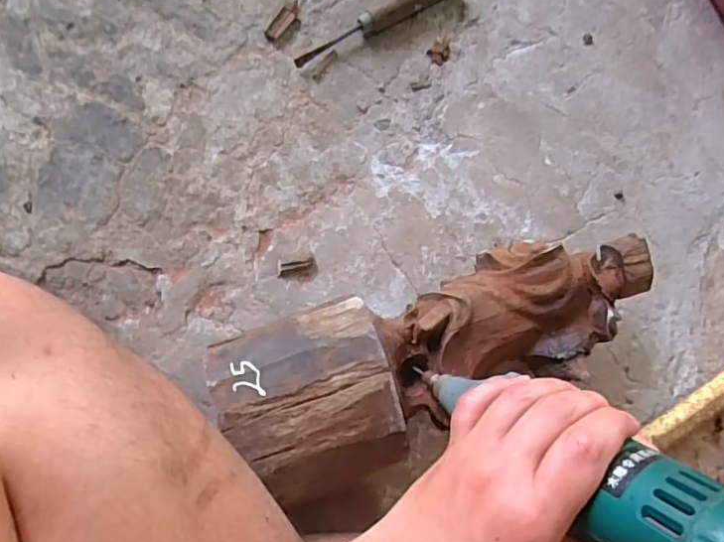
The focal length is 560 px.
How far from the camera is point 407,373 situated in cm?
40.1

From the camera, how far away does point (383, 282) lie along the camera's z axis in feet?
1.578

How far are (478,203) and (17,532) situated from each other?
15.87 inches

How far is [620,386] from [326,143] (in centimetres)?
34.7

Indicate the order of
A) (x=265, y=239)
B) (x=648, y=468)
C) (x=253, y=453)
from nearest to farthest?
1. (x=648, y=468)
2. (x=253, y=453)
3. (x=265, y=239)

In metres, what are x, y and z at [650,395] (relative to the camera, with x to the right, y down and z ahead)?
(0.265, 0.115, 0.516)

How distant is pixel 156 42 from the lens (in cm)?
47.2

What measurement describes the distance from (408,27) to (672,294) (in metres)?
0.350

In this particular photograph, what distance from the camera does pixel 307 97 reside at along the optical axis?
1.605 ft

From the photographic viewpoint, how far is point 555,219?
507mm

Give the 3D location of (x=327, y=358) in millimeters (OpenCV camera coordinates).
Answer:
(-23, 57, 362)

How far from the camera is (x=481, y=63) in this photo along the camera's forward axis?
510mm

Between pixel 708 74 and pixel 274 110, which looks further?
pixel 708 74

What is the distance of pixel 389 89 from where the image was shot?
0.501m

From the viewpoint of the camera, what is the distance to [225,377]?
0.354m

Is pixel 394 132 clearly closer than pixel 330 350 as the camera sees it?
No

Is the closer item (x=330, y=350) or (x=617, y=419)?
(x=617, y=419)

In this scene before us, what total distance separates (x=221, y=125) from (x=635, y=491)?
401 millimetres

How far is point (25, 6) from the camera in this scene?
464mm

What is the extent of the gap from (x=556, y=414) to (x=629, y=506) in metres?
0.046

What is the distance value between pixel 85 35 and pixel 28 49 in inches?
1.89

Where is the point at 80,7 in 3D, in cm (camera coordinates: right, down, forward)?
(-23.9, -22.4, 46.6)

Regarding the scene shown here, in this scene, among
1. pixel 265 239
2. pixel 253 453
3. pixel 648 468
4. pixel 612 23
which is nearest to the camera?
pixel 648 468
